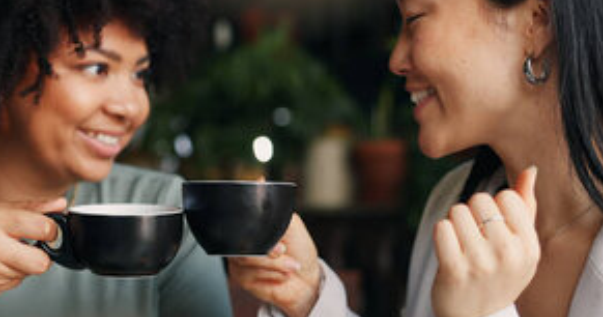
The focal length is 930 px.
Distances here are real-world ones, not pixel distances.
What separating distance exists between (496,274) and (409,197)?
2874 millimetres

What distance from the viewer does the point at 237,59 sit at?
12.3 feet

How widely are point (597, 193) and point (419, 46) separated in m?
0.26

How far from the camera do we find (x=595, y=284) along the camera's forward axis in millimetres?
1088

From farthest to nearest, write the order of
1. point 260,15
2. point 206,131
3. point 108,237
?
point 260,15
point 206,131
point 108,237

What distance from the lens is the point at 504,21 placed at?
3.63 ft

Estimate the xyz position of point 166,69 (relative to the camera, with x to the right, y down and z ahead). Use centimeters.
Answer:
(-22, -15, 151)

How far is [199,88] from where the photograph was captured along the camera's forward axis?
3682 mm

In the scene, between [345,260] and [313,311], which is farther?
[345,260]

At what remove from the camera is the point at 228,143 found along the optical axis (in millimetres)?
3595

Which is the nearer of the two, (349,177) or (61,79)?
(61,79)

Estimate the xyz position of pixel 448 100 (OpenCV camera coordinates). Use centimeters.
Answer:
(17, -7, 112)

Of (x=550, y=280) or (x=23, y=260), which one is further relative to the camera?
(x=550, y=280)

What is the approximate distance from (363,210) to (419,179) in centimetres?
43

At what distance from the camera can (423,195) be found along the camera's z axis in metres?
3.60

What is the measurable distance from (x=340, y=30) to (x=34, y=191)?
5.74 m

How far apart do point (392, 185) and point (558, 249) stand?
2.94 metres

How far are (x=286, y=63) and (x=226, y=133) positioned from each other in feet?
1.32

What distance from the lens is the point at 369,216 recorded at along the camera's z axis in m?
4.01

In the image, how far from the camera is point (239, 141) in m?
3.60

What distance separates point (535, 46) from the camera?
1.12 m

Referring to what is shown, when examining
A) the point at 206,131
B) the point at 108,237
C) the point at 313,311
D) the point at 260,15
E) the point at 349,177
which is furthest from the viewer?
the point at 260,15

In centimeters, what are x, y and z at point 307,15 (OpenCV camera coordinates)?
(4, -112, 738)
